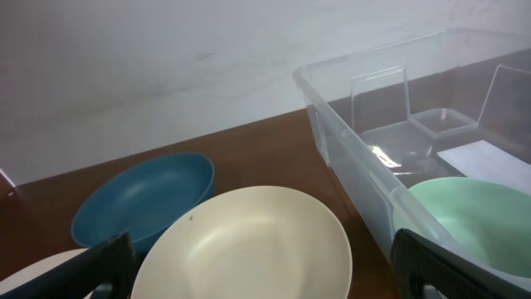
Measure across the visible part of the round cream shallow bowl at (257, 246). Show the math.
Actual size ≈ 19.5 cm
Edge pixels: (156, 242), (348, 242)
Apparent size = 348 - 156 = 192 px
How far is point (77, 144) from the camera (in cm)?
58.9
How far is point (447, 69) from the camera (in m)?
0.44
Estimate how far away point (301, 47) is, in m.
0.56
